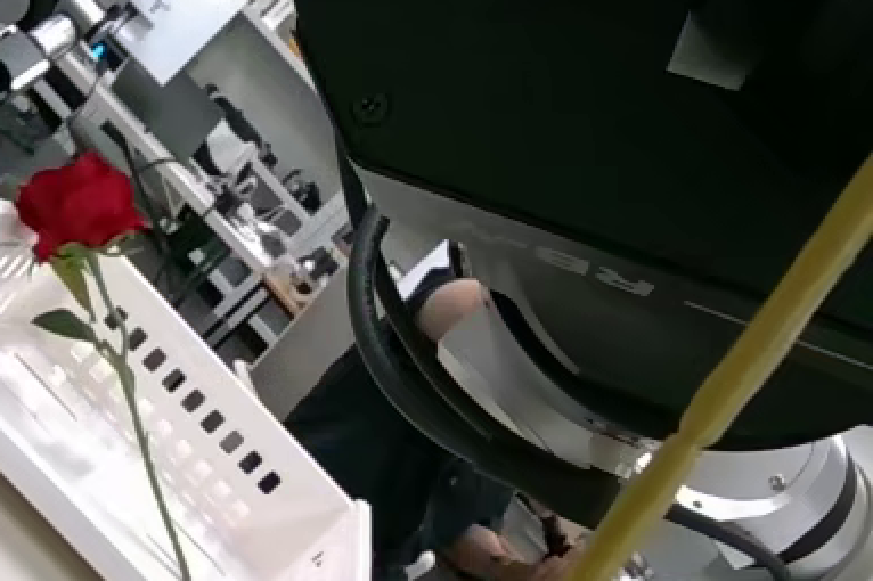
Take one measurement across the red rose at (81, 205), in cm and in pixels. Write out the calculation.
Actual size ~ 7.4 cm
Edges: (29, 227), (130, 185)
Size in the image = sqrt((130 - 29)**2 + (227 - 185)**2) = 109 px
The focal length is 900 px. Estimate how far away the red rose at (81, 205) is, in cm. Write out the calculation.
Depth = focal length * actual size / size in the image = 900 * 7.4 / 109 = 61.1 cm
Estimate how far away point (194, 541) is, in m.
0.76
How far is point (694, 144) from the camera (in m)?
0.09
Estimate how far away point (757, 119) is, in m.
0.09
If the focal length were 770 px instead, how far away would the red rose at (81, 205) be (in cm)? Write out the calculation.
Depth = focal length * actual size / size in the image = 770 * 7.4 / 109 = 52.3 cm
